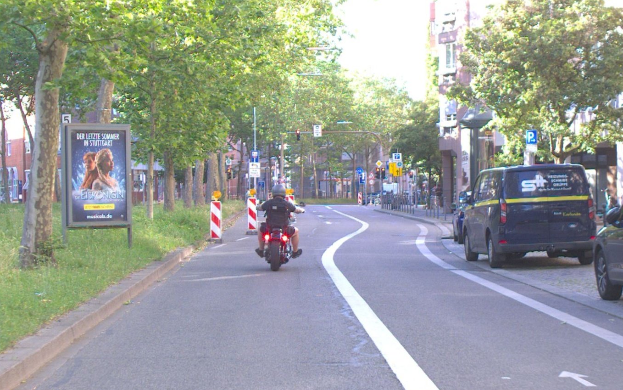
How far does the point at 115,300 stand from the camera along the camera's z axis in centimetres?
1859

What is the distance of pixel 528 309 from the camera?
19.6 meters

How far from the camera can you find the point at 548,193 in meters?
29.4

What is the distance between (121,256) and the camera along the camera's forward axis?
27.1 metres

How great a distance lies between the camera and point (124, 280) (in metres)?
21.8

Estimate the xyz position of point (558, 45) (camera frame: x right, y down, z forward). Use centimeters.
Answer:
(721, -433, 4609)

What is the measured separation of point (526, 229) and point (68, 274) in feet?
37.0

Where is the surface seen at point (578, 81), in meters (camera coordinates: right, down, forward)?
(8.07, -3.42, 47.78)

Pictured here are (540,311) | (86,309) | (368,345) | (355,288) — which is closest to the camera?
(368,345)

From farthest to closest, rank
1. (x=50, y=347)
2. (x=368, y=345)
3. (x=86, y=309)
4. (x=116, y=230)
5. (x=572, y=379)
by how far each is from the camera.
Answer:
(x=116, y=230), (x=86, y=309), (x=368, y=345), (x=50, y=347), (x=572, y=379)

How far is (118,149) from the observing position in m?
29.9

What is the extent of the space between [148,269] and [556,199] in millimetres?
8506

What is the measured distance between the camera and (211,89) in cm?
4648

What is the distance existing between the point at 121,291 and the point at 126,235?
1097 cm

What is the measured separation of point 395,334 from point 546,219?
13.6m

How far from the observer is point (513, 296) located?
875 inches

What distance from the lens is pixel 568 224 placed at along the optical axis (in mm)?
29413

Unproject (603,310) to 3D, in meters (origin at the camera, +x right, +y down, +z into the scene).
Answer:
(3.61, 1.42, 19.49)

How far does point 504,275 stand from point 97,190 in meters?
7.83

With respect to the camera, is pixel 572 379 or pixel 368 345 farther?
pixel 368 345

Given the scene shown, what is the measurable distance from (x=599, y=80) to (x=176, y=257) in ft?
67.5

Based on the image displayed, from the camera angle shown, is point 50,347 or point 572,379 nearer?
point 572,379
